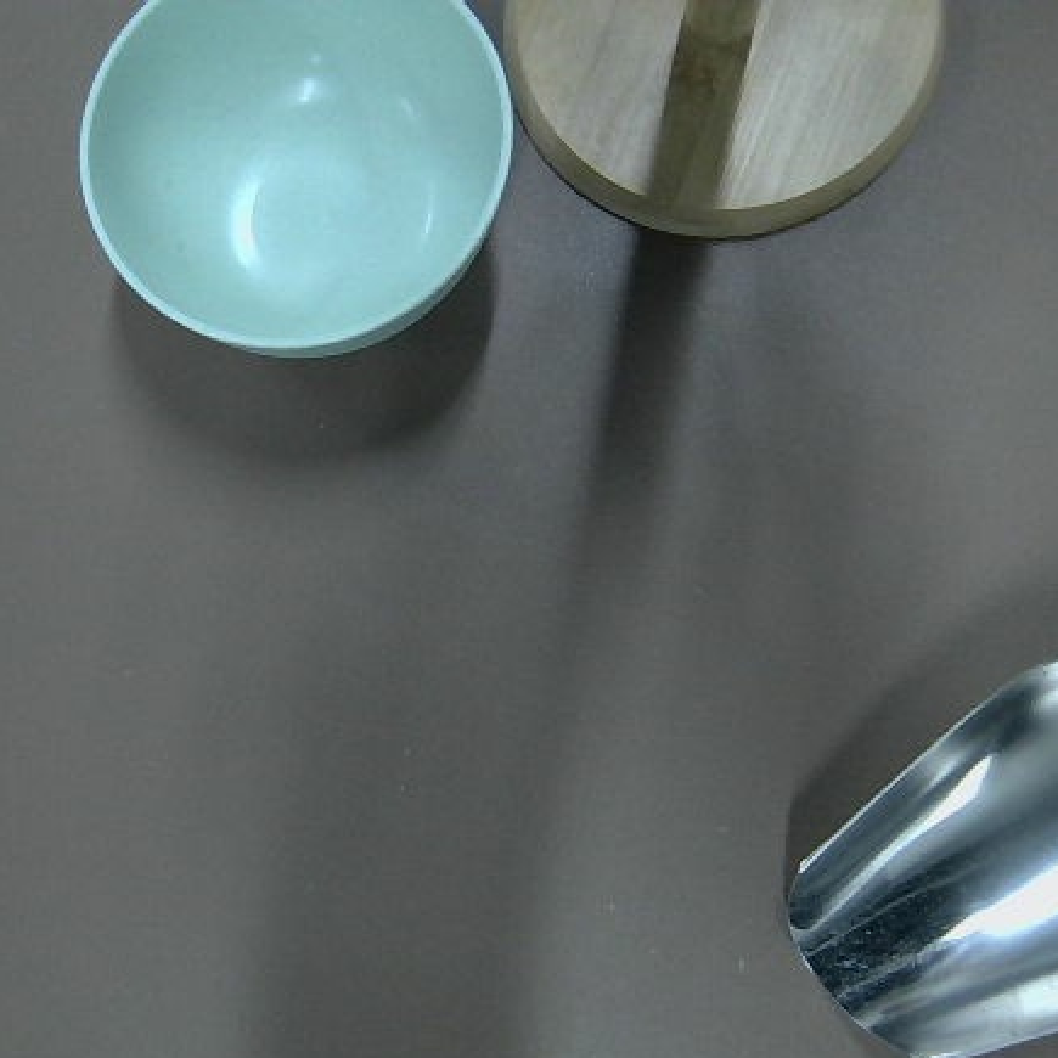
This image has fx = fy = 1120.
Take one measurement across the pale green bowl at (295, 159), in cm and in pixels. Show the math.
Actual span ≈ 13.1 cm
Opposite edges: (81, 177), (504, 177)
Span in pixels = 504 - 81 = 423 px
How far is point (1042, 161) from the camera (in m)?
0.377
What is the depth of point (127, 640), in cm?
38.5
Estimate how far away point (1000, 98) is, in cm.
38.1
